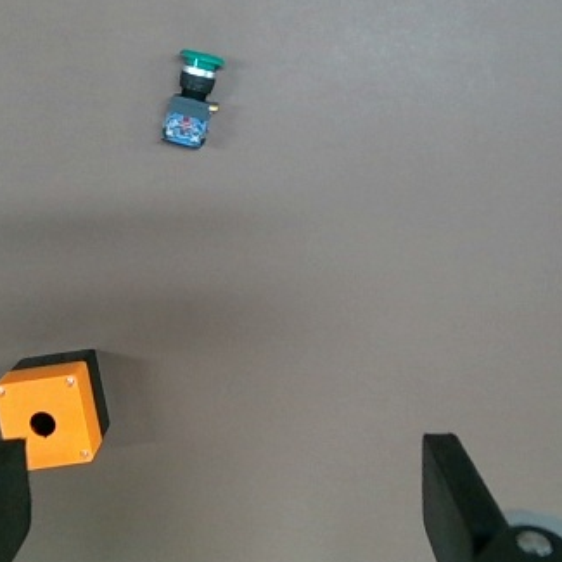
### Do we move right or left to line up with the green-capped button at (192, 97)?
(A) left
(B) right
(A)

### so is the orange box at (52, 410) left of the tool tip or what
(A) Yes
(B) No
(A)

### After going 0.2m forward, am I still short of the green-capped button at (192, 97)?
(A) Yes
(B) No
(A)

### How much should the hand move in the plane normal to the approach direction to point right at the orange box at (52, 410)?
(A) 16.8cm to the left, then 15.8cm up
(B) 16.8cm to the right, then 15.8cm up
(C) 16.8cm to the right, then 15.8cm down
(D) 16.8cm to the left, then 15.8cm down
(D)

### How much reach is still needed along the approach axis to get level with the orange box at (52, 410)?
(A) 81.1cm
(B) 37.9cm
(B)

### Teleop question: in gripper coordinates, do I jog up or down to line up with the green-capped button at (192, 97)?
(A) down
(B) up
(B)

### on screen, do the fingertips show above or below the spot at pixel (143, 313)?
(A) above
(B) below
(B)

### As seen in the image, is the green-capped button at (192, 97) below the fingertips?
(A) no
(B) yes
(A)

